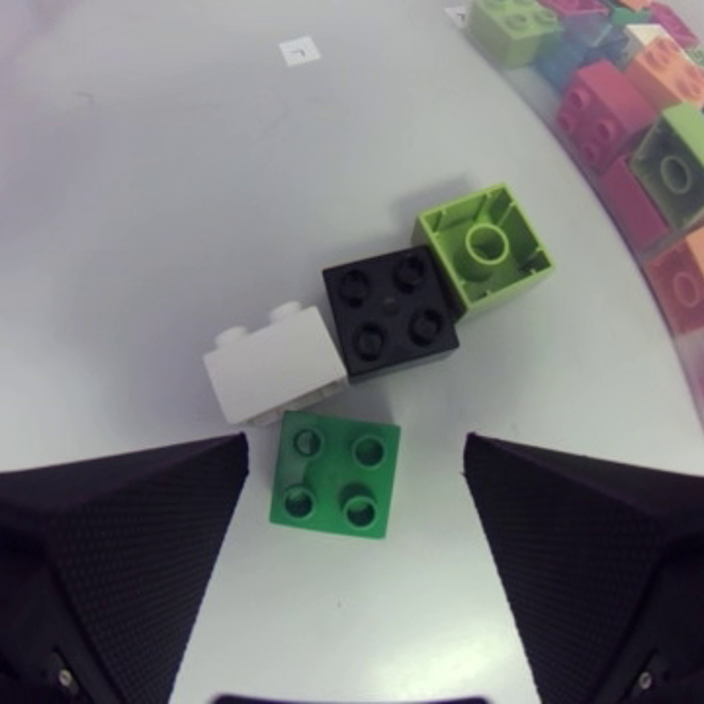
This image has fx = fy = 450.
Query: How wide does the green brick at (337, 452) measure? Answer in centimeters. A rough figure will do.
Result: 3 cm
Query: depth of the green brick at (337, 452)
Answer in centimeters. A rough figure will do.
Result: 11 cm
